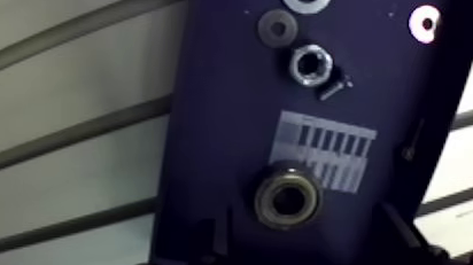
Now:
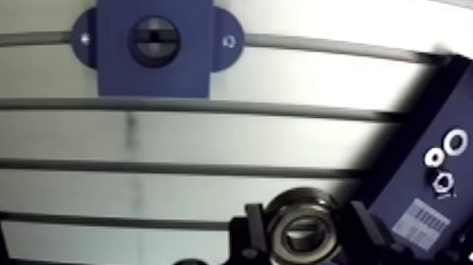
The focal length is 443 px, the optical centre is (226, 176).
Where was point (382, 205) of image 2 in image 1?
[226, 142]
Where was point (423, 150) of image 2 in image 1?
[249, 22]
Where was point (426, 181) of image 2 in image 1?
[283, 75]
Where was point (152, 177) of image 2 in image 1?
out of view
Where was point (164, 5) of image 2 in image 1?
out of view
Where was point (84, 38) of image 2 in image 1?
out of view
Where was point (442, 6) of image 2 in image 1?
out of view
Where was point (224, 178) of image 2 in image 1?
out of view
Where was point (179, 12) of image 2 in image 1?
out of view
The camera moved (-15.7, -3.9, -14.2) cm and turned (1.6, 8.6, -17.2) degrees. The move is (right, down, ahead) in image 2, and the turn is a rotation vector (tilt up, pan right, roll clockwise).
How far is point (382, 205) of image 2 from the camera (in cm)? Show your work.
In image 1: (226, 142)
Lens distortion: too large to triangulate
Depth by eye ≈ 35.1 cm
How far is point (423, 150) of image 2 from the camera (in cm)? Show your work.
In image 1: (249, 22)
Lens distortion: too large to triangulate
Depth by eye ≈ 33.1 cm
